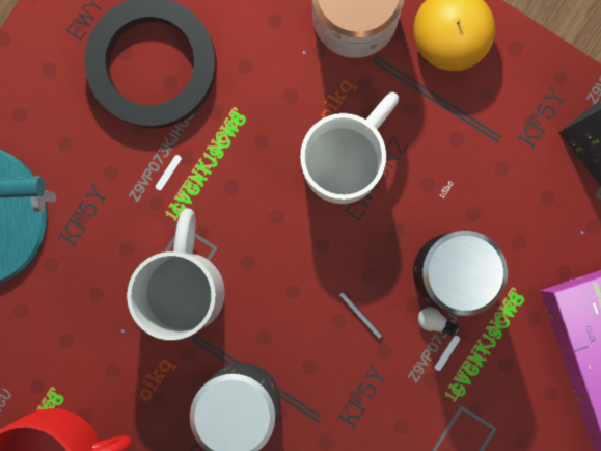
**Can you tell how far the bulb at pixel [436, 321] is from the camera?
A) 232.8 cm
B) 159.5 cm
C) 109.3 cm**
C

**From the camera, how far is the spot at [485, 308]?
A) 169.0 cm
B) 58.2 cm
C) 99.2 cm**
C

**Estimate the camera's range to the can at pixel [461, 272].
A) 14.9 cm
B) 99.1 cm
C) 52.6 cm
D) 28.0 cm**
B

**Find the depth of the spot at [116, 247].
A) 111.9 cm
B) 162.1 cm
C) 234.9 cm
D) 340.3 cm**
A

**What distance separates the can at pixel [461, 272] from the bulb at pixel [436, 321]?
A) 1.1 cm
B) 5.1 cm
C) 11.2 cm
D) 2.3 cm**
C

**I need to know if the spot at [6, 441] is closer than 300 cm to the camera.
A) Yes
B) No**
A

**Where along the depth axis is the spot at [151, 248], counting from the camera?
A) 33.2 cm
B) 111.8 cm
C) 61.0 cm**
B

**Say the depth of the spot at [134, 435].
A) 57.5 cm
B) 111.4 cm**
B

